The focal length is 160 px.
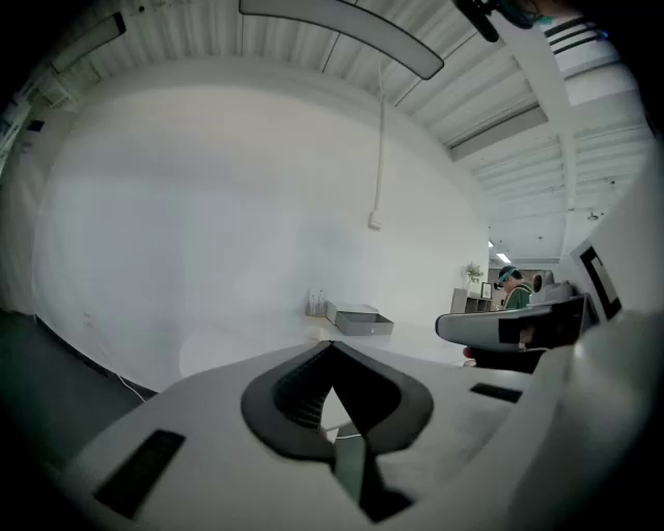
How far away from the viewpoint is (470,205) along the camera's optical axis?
54.68 inches

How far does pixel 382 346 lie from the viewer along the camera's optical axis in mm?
521

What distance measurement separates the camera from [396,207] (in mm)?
971

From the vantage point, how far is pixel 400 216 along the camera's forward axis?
98.3cm

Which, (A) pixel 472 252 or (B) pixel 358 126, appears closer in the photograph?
(B) pixel 358 126

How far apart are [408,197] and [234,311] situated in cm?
128.0

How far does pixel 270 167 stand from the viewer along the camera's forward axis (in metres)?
0.694

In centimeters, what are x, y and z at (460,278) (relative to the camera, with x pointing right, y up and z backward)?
(126.6, -11.9, -128.2)

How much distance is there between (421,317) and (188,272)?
4.904 feet

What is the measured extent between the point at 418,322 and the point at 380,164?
117.5 cm

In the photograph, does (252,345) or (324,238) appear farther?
(324,238)

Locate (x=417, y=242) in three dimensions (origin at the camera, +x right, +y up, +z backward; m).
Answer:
(0.626, 0.175, -1.042)

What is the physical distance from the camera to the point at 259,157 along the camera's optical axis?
0.671m

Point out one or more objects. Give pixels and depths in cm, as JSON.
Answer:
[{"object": "plain white wall", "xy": [206, 206], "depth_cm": 59.7}]

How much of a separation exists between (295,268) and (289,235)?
160mm

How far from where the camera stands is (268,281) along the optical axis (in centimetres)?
71.1

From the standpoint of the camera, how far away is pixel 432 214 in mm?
1105

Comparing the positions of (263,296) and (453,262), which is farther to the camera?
(453,262)
